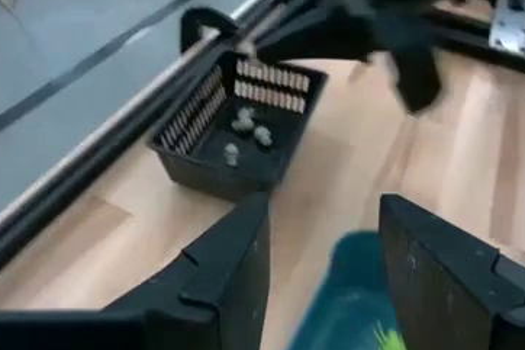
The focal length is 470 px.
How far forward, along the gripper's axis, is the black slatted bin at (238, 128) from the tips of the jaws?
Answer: 32.7 centimeters in the pointing direction.
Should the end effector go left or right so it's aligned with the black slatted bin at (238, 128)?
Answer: My answer: left.
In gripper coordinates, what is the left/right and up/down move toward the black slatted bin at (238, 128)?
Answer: It's 5.5 centimeters left and 9.5 centimeters down.
